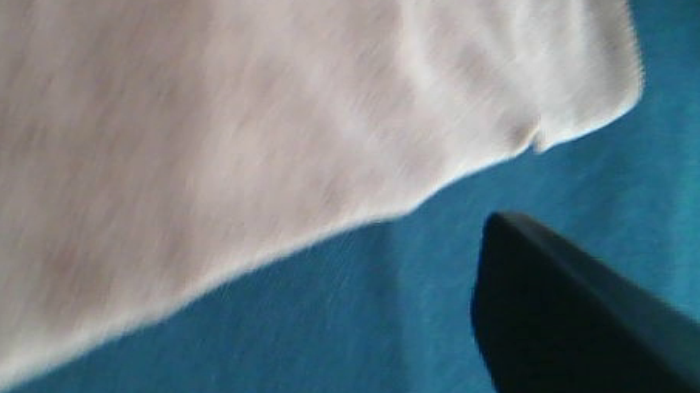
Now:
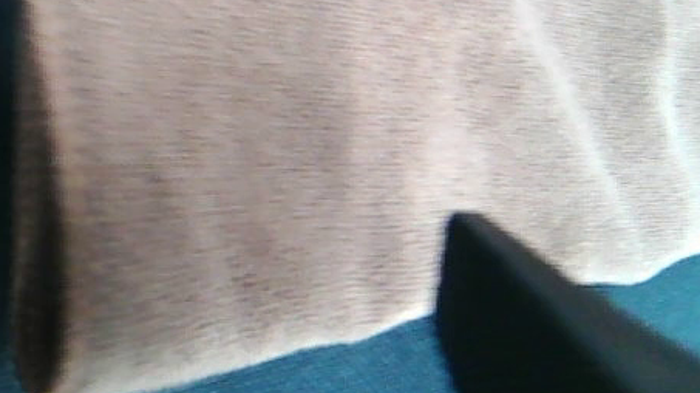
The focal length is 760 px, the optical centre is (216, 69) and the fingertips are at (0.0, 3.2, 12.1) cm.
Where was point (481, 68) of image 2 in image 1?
[238, 74]
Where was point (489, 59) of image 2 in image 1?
[243, 66]
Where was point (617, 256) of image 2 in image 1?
[383, 197]
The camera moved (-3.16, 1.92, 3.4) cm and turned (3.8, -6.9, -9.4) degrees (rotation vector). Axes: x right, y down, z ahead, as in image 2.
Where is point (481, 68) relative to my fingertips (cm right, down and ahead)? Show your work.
Same point in image 1: (238, 74)
Lens distortion: small
Without the rotation = (238, 74) rotated by (-3.8, 6.9, 9.4) degrees = (325, 136)
Shift in x = 325 - 481 = -156 px
Pixels from centre = 325 - 216 = 109 px
Depth = (focal length * move right - pixels from centre * move ahead) / shift = (760 * (-3.16) - 109 * 3.4) / (-156) = (-2401.6 - 370.6) / (-156) = -2772.2 / (-156) = 17.8 cm
Right of the camera = (x - centre x) * depth / focal length = (481 - 216) * 17.8 / 760 = 6.2 cm
Down from the camera = (y - centre y) * depth / focal length = (68 - 69) * 17.8 / 760 = 0.0 cm
Offset = (right, down, depth) - fingertips = (6.2, 0.0, 17.8) - (0.0, 3.2, 12.1) = (6.2, -3.2, 5.7) cm
If I closed now, would that point be between the fingertips? no
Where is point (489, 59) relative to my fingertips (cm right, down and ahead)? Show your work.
Same point in image 1: (243, 66)
Lens distortion: small
Without the rotation = (243, 66) rotated by (-3.8, 6.9, 9.4) degrees = (331, 129)
Shift in x = 331 - 489 = -158 px
Pixels from centre = 331 - 216 = 115 px
Depth = (focal length * move right - pixels from centre * move ahead) / shift = (760 * (-3.16) - 115 * 3.4) / (-158) = (-2401.6 - 391) / (-158) = -2792.6 / (-158) = 17.7 cm
Right of the camera = (x - centre x) * depth / focal length = (489 - 216) * 17.7 / 760 = 6.4 cm
Down from the camera = (y - centre y) * depth / focal length = (59 - 69) * 17.7 / 760 = -0.2 cm
Offset = (right, down, depth) - fingertips = (6.4, -0.2, 17.7) - (0.0, 3.2, 12.1) = (6.4, -3.4, 5.6) cm
If I closed now, would that point be between the fingertips? no
